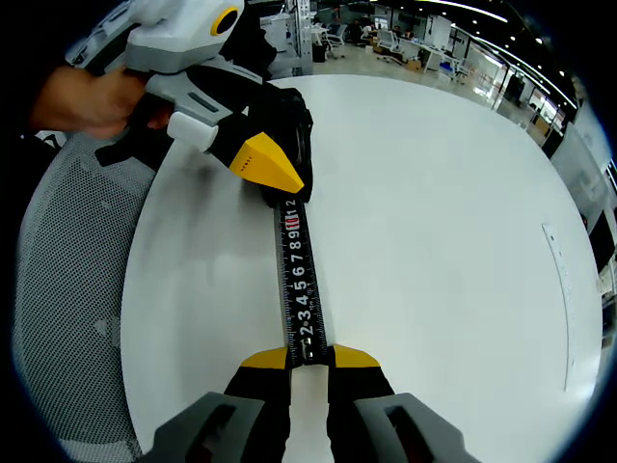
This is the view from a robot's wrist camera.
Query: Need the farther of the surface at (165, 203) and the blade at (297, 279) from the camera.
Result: That would be the surface at (165, 203).
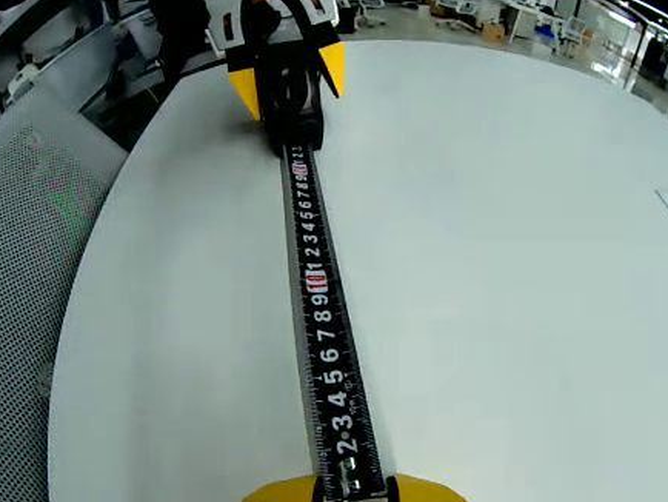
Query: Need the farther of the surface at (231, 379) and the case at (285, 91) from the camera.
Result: That would be the case at (285, 91).
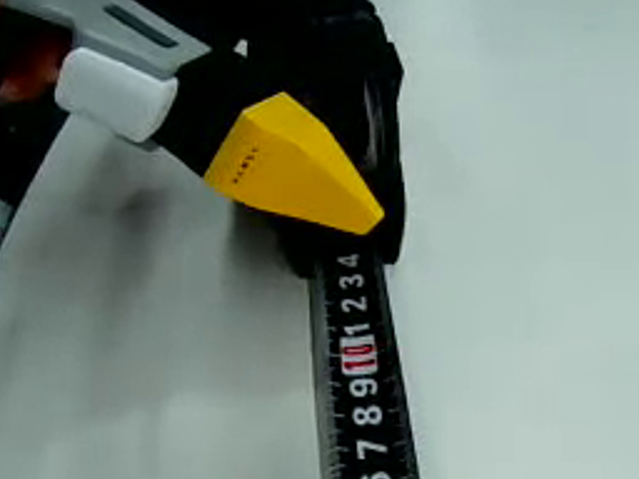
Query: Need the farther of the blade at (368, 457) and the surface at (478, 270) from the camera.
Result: That would be the surface at (478, 270).
